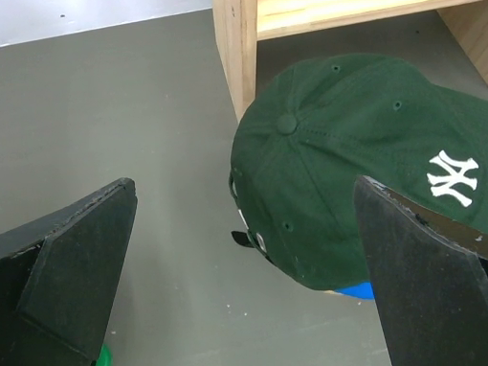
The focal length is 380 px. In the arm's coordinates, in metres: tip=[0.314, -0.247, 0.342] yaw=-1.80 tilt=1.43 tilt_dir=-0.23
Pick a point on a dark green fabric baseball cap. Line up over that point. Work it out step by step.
Dark green fabric baseball cap: at (334, 120)
Going straight down, the gripper lands at: (243, 304)
Offset right in the image ≈ 0.058 m
Offset up in the image ≈ 0.073 m
Image right, in the arm's axes = (cos(yaw), sin(yaw)) = (cos(-1.80), sin(-1.80)) = (-0.227, -0.974)
Image up, in the arm's axes = (-sin(yaw), cos(yaw)) = (0.974, -0.227)
Move = offset right × image right + offset up × image up = 0.058 × (-0.227, -0.974) + 0.073 × (0.974, -0.227) = (0.058, -0.073) m
Goal = tip + move = (0.314, -0.247) + (0.058, -0.073) = (0.372, -0.320) m
Distance to move = √(0.058² + (-0.073)²) = 0.093 m
Lined up before the move (within 0.02 m)? 0.093 ≥ 0.02, so no
